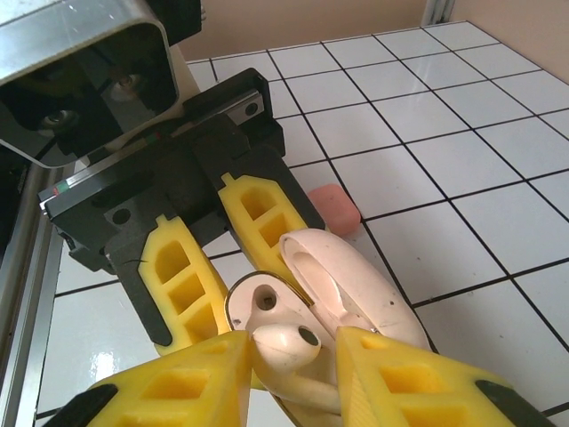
shift to point the jaws at the pale beige earbud	0.2 centimetres to the left, then 0.4 centimetres up.
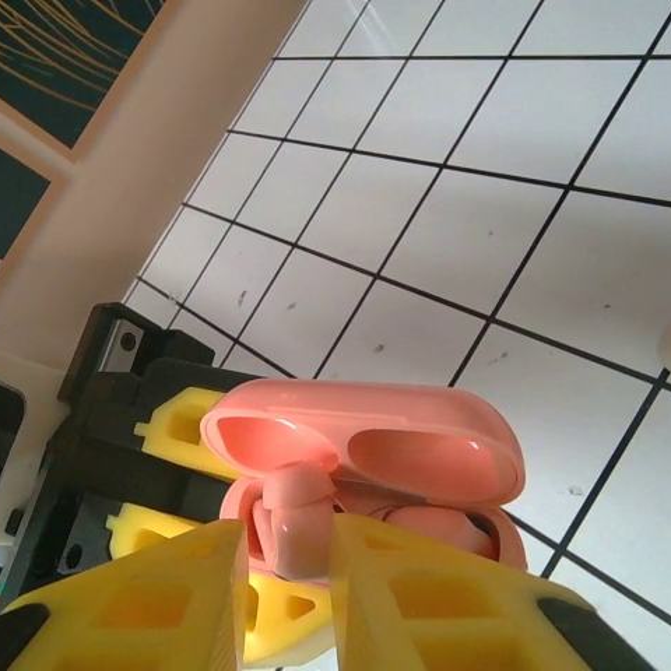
shift to point the jaws at the pink charging case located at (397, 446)	2.1 centimetres to the right, then 0.8 centimetres up.
